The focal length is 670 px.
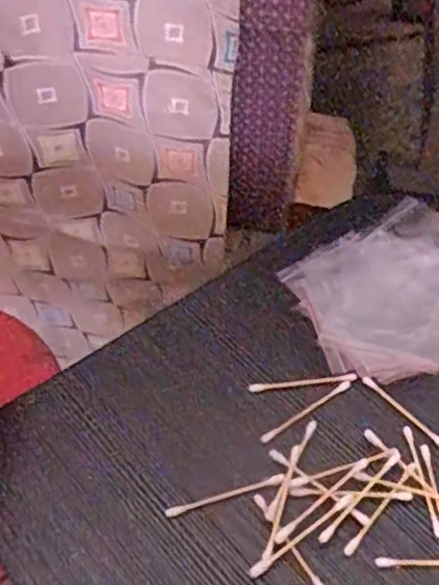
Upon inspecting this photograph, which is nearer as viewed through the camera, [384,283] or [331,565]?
[331,565]

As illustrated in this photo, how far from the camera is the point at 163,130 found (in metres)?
0.585

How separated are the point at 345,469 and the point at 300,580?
0.068 metres

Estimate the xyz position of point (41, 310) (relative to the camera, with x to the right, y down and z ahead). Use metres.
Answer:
(-0.212, 0.022, 0.838)

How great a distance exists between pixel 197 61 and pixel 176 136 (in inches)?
2.93

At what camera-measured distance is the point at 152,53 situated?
53.4 cm

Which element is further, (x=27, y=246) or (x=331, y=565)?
(x=27, y=246)

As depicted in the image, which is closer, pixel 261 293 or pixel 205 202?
pixel 261 293

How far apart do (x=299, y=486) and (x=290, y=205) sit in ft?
1.108

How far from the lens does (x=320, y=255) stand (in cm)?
50.1

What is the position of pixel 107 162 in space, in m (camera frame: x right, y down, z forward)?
(-0.097, -0.114, 0.611)

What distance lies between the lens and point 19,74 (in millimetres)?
541

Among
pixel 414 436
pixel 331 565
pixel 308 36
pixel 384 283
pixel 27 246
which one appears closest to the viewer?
pixel 331 565

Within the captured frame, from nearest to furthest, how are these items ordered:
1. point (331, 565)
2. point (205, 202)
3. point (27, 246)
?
point (331, 565), point (205, 202), point (27, 246)

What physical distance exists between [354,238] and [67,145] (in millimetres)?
265

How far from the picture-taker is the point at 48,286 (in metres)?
0.803

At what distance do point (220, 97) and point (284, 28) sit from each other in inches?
2.97

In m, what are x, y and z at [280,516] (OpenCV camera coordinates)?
(0.034, 0.125, 0.368)

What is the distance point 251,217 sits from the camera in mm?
652

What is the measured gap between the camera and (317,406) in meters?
0.420

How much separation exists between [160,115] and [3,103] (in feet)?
0.399

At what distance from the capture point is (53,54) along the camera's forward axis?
1.754ft

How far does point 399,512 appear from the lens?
36.7 centimetres
